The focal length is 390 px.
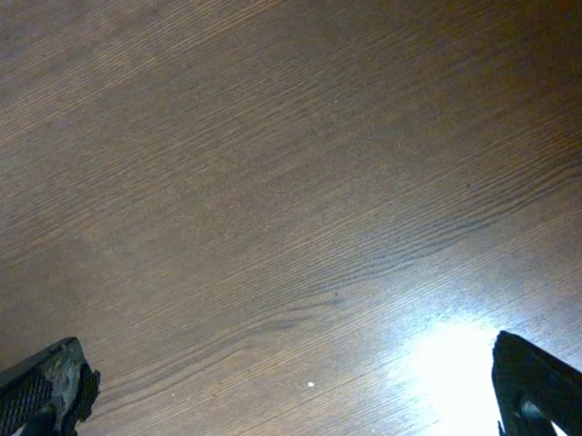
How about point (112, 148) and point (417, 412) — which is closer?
point (112, 148)

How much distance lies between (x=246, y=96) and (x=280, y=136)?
4.8 centimetres

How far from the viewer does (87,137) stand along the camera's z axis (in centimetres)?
35.3

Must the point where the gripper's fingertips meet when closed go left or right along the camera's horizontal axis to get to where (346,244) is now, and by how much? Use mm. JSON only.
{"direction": "right", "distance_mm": 56}

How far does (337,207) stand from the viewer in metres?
0.372

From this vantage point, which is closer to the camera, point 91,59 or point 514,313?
point 91,59

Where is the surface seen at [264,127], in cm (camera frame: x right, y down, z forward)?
(-2.4, -8.4, 36.4)

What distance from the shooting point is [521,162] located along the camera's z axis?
0.381 metres

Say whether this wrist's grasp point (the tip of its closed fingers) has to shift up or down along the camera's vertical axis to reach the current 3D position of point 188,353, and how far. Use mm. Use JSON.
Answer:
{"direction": "down", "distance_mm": 94}

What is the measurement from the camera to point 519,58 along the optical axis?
0.376 metres

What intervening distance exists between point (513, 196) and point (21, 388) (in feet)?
1.348

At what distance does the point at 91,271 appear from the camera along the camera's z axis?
359 mm

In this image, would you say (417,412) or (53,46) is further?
(417,412)

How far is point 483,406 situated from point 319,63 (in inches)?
14.44

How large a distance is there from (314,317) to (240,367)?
85 millimetres

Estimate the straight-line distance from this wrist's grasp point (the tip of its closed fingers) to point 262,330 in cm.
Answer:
28.8

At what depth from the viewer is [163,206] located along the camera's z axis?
361 millimetres

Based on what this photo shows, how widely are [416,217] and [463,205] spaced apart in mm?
47

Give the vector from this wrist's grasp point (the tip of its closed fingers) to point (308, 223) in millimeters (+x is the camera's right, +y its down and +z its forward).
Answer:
(20, -29, 276)

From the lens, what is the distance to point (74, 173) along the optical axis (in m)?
0.354

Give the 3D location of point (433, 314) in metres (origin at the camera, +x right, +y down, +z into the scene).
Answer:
(0.136, 0.092, 0.383)

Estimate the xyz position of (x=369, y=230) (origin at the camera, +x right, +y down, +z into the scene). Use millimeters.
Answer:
(73, 12, 375)

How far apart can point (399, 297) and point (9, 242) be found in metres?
0.371

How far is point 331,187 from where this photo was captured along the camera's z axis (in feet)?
1.215

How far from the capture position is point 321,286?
0.375 m
